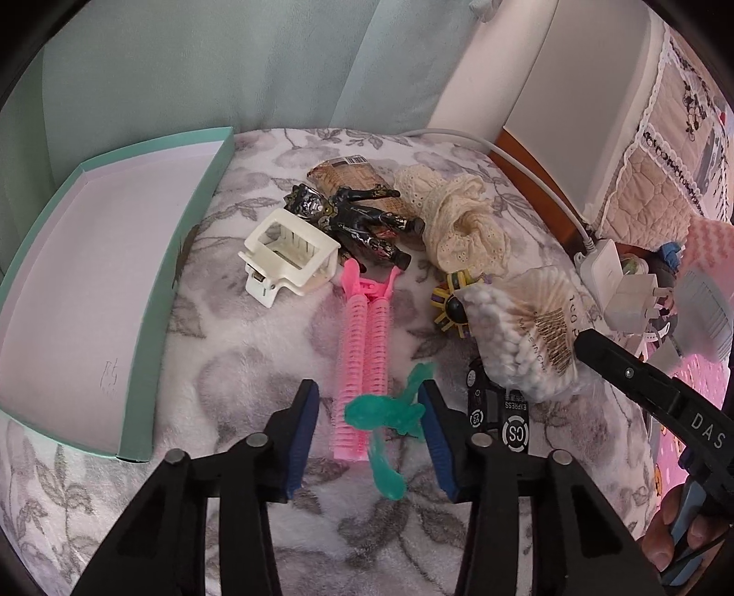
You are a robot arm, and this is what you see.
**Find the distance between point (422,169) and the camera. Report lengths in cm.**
20.2cm.

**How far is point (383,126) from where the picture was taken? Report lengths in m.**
0.298m.

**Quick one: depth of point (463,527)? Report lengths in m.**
0.109m.

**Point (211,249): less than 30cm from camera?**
Yes.

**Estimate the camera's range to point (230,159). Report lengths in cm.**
22.4cm.

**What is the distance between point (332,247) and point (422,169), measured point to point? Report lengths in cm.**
11.4cm.

